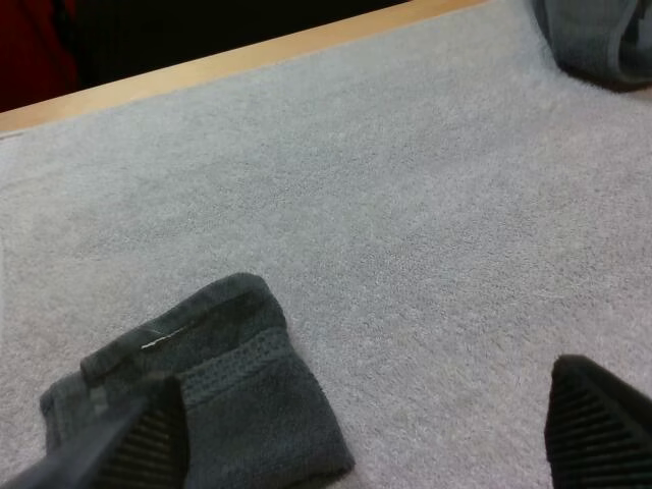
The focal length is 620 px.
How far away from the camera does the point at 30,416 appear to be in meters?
0.379

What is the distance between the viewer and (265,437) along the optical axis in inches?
12.62

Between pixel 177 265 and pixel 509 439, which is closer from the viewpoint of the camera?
pixel 509 439

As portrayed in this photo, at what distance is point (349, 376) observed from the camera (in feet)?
1.202

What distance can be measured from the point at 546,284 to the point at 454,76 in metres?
0.261

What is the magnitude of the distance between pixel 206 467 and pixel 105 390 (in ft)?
0.291

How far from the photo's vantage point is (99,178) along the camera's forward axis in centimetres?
54.1

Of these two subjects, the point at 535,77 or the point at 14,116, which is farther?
the point at 14,116

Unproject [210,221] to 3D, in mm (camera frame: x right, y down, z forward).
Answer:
(-99, -26, 482)

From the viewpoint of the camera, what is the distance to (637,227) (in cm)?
41.7

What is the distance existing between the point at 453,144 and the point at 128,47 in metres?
0.820

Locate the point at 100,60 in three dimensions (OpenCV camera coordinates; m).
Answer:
(-0.437, -0.358, 1.147)

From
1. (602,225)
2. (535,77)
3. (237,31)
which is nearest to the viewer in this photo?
(602,225)

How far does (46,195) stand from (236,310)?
0.898 ft

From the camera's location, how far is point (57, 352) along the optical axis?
41.1 cm

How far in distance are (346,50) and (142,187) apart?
10.16 inches

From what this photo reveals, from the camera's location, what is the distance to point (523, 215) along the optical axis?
440mm

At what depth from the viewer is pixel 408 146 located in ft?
1.688

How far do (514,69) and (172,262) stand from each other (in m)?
0.352

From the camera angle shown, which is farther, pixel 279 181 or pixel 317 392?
pixel 279 181

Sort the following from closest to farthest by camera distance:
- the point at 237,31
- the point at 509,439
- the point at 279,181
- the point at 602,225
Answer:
the point at 509,439, the point at 602,225, the point at 279,181, the point at 237,31

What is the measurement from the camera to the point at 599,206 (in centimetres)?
43.5

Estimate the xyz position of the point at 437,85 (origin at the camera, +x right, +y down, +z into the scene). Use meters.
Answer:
(0.091, -0.156, 0.571)
